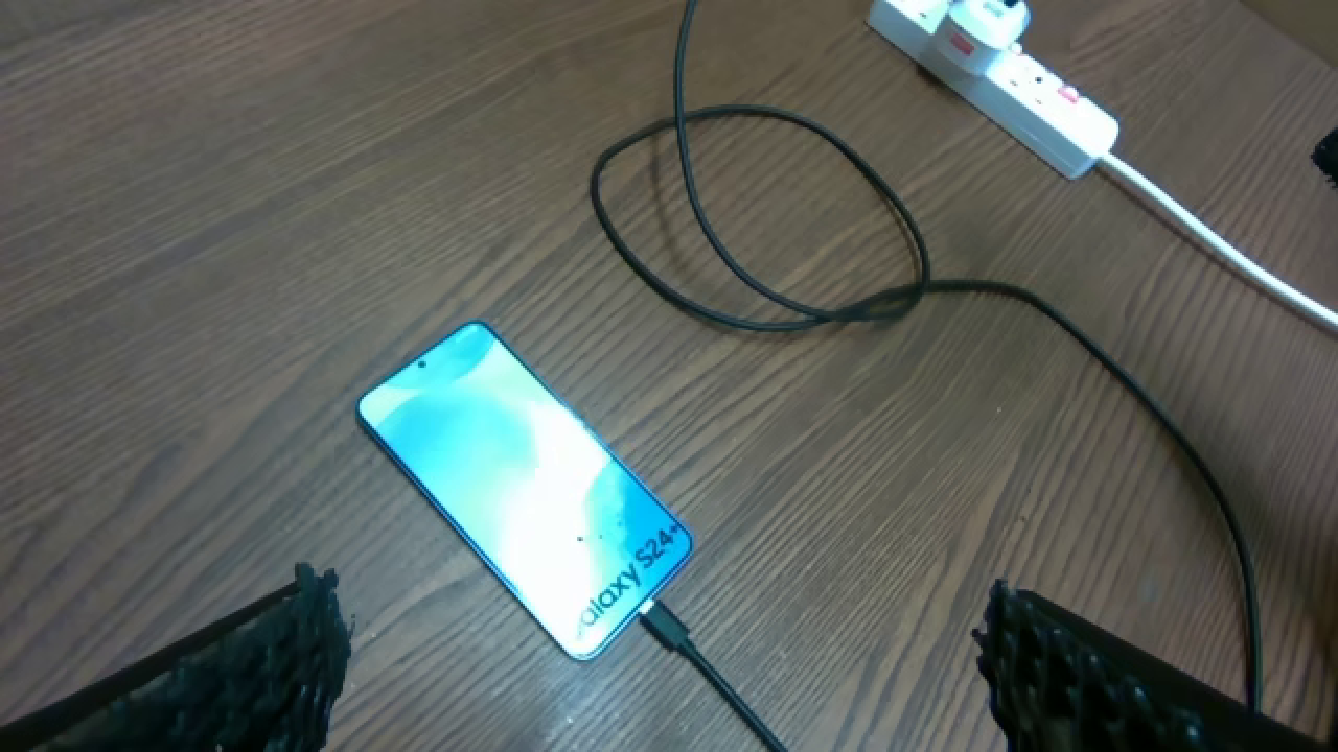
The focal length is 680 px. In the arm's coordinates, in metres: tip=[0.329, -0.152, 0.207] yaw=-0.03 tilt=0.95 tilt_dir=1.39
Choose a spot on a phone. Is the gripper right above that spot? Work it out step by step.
Phone: pixel (569, 529)
Spot straight below the gripper: (564, 689)
Gap right in the picture ≈ -0.003 m
Gap up in the picture ≈ 0.066 m
Picture right, in the arm's axes = (cos(yaw), sin(yaw)) = (cos(-0.03), sin(-0.03)) = (1.000, -0.030)
Picture up, in the arm's axes = (-sin(yaw), cos(yaw)) = (0.030, 1.000)
Move = gap right · picture right + gap up · picture up = -0.003 · (1.000, -0.030) + 0.066 · (0.030, 1.000) = (-0.001, 0.066) m
New position = tip + move = (0.329, -0.152) + (-0.001, 0.066) = (0.328, -0.086) m
Length of the move = √((-0.001)² + 0.066²) = 0.066 m
Lined up (within 0.02 m)? 0.066 ≥ 0.02, so no
